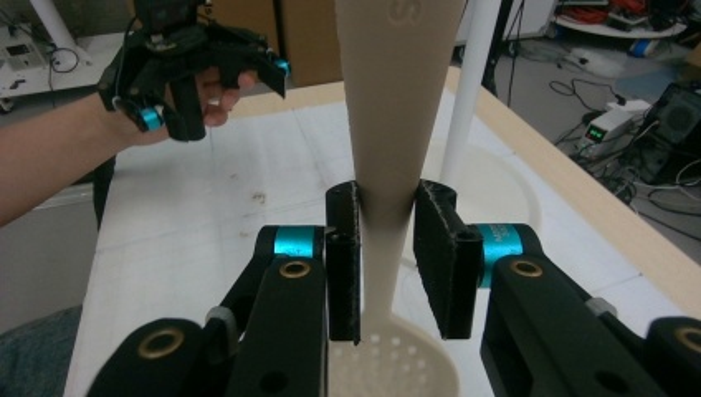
Please determine how far apart point <409, 55> and the handle near <389, 166> are. Measure in inches. -> 1.2 in.
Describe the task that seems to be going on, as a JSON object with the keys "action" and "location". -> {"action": "holding or moving a utensil with a gripper", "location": "over a white-topped table"}
Does point <309, 53> fall at a range of less than 100 in from the camera? -> Yes.
From where the camera is, is point <273, 20> the more distant one compared to the handle near <389, 166>? -> Yes.
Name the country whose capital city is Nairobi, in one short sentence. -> Nairobi is the capital of Kenya.
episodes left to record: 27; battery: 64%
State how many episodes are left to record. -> 27 episodes
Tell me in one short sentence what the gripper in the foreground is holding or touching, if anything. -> The gripper is holding a beige slotted utensil by its handle.
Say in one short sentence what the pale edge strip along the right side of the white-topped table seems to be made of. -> The edge strip seems to be made of light-coloured wood.
Report the point-to-point distance between point <364, 78> and point <309, 53>. Measure in inches. -> 76.1 in.
